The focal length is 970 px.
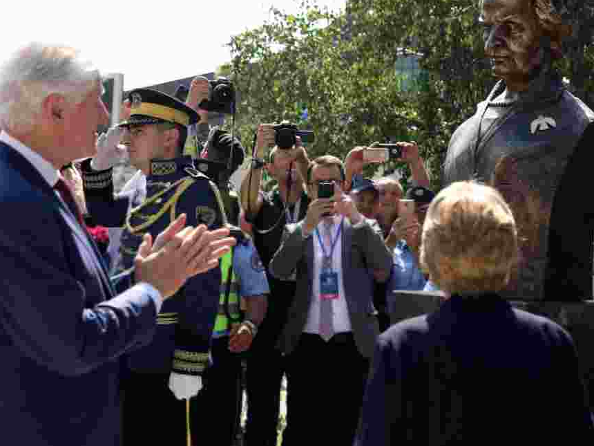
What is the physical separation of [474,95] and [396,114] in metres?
2.81

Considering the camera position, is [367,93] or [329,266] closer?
[329,266]

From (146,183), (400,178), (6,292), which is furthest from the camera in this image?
(400,178)

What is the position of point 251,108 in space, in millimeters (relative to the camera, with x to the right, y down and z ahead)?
(-1258, -3188, 26791)

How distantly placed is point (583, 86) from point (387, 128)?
6.00m

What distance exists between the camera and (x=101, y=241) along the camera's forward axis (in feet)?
15.1

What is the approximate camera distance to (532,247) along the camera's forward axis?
405 centimetres

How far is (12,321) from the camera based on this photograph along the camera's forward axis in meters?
2.36

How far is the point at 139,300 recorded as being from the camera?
8.48 ft

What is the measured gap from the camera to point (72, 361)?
2.38 m

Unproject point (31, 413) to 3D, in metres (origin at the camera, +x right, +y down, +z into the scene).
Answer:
(-0.67, 0.48, 2.42)

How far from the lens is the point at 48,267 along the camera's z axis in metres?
2.36

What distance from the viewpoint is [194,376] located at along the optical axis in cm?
418

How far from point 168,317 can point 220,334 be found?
1.56 meters

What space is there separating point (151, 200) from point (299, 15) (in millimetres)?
22491

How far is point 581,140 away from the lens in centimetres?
401

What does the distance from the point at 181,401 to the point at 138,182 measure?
1237 millimetres

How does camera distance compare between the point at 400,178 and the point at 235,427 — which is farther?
the point at 400,178

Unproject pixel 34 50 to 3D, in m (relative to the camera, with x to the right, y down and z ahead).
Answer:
(-0.71, -0.47, 2.59)

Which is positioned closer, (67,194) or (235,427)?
(67,194)

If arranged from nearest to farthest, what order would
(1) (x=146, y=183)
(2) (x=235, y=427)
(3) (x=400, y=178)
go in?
(1) (x=146, y=183)
(2) (x=235, y=427)
(3) (x=400, y=178)

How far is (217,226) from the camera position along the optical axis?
15.0ft

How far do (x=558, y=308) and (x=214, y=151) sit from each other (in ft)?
9.84
